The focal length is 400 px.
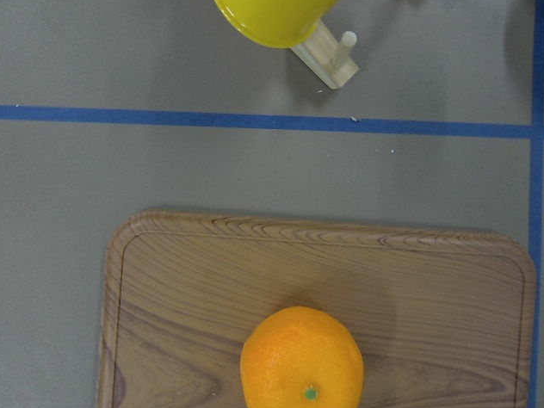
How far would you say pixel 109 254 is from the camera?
0.899 ft

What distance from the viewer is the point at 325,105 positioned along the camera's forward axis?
0.950 feet

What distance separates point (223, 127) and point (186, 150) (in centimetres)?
3.1

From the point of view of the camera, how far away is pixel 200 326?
27.3 cm

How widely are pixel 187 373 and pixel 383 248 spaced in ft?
0.52

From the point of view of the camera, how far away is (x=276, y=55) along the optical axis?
0.29m

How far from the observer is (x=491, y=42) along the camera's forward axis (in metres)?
0.29

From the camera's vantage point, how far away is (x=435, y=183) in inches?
11.50

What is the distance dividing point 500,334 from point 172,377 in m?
0.23

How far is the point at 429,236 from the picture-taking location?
281 mm

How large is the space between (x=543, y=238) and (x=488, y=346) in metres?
0.09

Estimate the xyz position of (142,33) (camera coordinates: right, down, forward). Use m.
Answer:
(-0.093, -0.122, 0.286)

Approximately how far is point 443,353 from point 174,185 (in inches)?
8.80

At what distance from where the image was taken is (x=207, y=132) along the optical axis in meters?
0.29

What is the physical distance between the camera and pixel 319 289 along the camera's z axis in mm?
276

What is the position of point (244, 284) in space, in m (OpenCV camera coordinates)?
(-0.019, 0.055, 0.274)

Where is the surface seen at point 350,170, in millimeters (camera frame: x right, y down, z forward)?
(57, -25, 290)

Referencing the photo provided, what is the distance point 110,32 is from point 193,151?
0.10m
